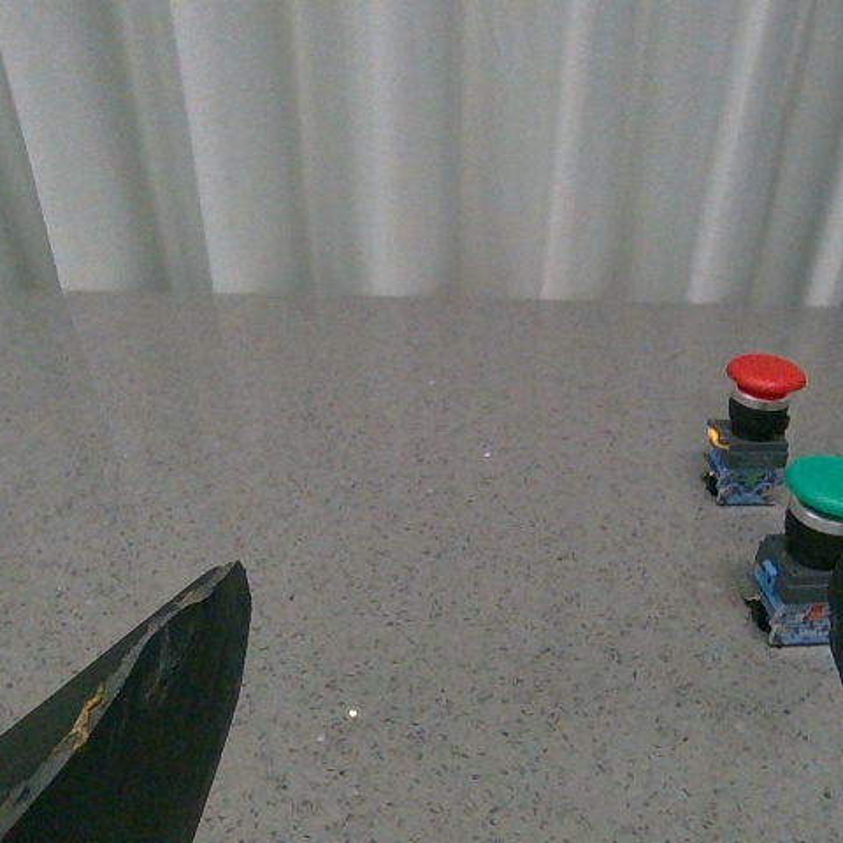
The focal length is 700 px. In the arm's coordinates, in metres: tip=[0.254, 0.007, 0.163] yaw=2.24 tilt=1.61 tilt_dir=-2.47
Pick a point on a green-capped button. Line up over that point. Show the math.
Green-capped button: at (836, 487)
Going straight down, the gripper lands: below the picture
Offset right in the picture ~ 0.135 m
Offset up in the picture ~ 0.143 m
Picture right, in the arm's axes = (cos(yaw), sin(yaw)) = (cos(2.24), sin(2.24)) = (-0.620, 0.784)
Picture up, in the arm's axes = (-sin(yaw), cos(yaw)) = (-0.784, -0.620)
Move = offset right * picture right + offset up * picture up = 0.135 * (-0.620, 0.784) + 0.143 * (-0.784, -0.620) = (-0.196, 0.017) m
Goal = tip + move = (0.254, 0.007) + (-0.196, 0.017) = (0.058, 0.024) m
Length of the move = sqrt((-0.196)**2 + 0.017**2) = 0.197 m
Lined up to begin with (within 0.02 m)? 0.197 >= 0.02, so no
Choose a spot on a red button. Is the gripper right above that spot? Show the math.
Red button: at (763, 376)
Going straight down, the gripper lands: below the picture
Offset right in the picture ~ 0.143 m
Offset up in the picture ~ 0.240 m
Picture right, in the arm's axes = (cos(yaw), sin(yaw)) = (cos(2.24), sin(2.24)) = (-0.620, 0.784)
Picture up, in the arm's axes = (-sin(yaw), cos(yaw)) = (-0.784, -0.620)
Move = offset right * picture right + offset up * picture up = 0.143 * (-0.620, 0.784) + 0.240 * (-0.784, -0.620) = (-0.277, -0.037) m
Goal = tip + move = (0.254, 0.007) + (-0.277, -0.037) = (-0.023, -0.030) m
Length of the move = sqrt((-0.277)**2 + (-0.037)**2) = 0.279 m
Lined up (within 0.02 m)? 0.279 >= 0.02, so no
